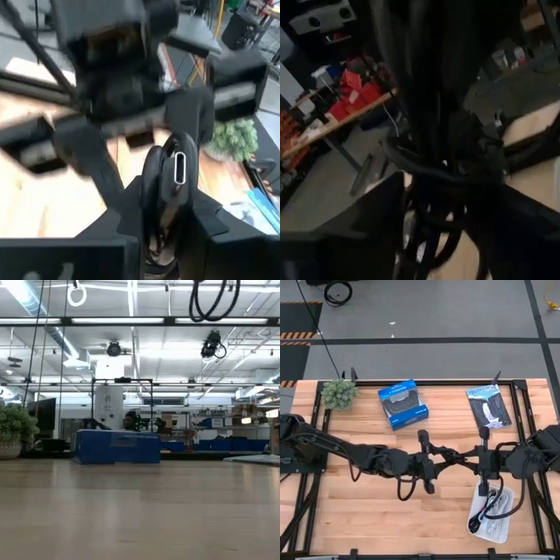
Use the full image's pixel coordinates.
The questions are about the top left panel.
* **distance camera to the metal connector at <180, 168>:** 8 centimeters
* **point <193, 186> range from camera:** 8 centimeters
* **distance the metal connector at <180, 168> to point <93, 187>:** 47 centimeters
